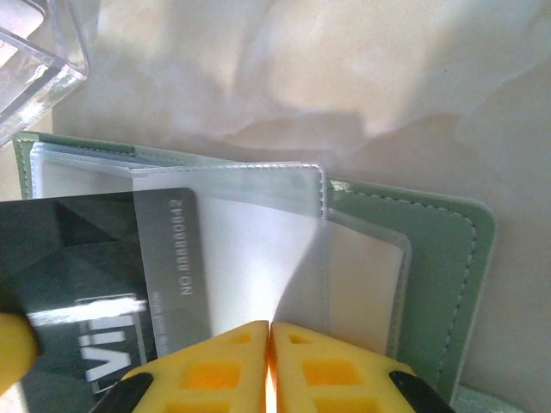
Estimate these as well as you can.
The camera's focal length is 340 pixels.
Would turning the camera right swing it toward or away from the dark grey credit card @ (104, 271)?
away from
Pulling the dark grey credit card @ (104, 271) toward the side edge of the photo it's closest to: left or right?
left
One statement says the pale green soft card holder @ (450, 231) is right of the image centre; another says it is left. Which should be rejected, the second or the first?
the second
